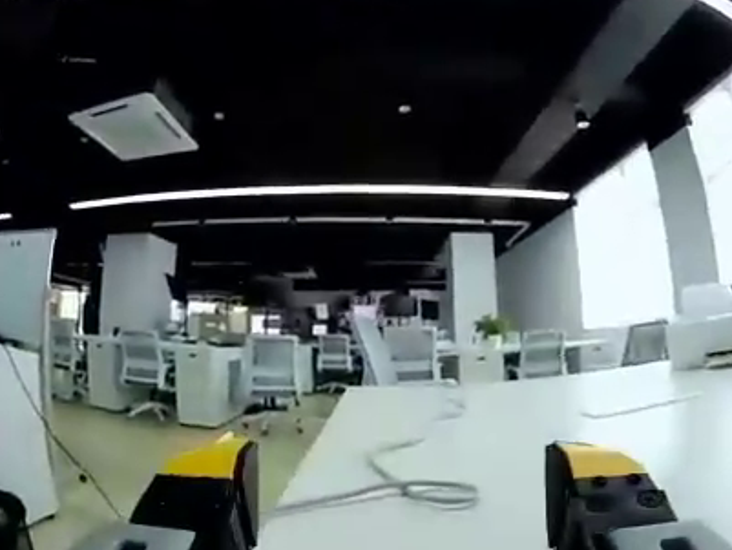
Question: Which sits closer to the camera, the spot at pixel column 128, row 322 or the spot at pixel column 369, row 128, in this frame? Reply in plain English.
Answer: Pretty sure it's the spot at pixel column 369, row 128.

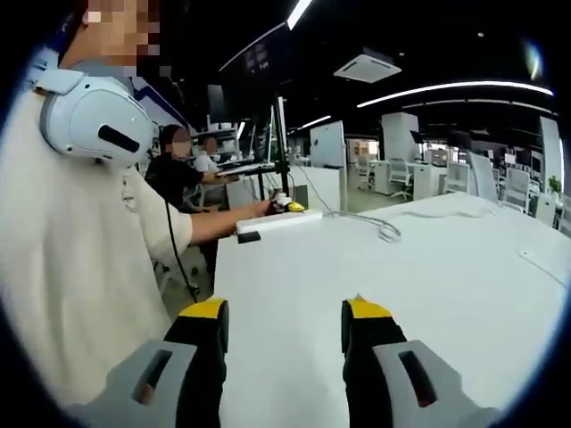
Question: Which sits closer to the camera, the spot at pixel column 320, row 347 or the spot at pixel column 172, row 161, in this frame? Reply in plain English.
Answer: Pretty sure it's the spot at pixel column 320, row 347.

